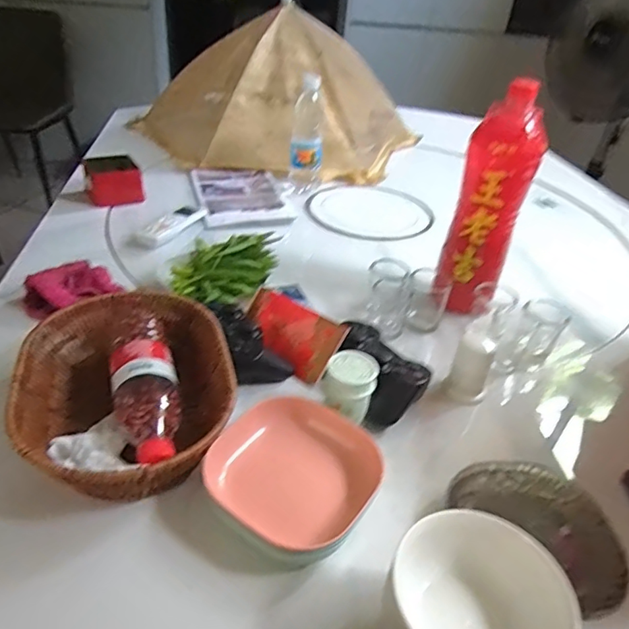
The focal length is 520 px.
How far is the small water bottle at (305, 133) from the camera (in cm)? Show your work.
Edge pixels: (310, 72), (303, 192)
Physical size ≈ 24.7 cm
Apparent size = √((310 - 303)² + (192 - 72)²) = 120 px
Depth = focal length × physical size / apparent size = 520 × 24.7 / 120 = 107.0 cm
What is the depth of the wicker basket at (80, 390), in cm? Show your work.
Edge pixels: (6, 399), (236, 399)
Physical size ≈ 23.4 cm
Apparent size = 236 - 6 = 230 px
Depth = focal length × physical size / apparent size = 520 × 23.4 / 230 = 52.9 cm
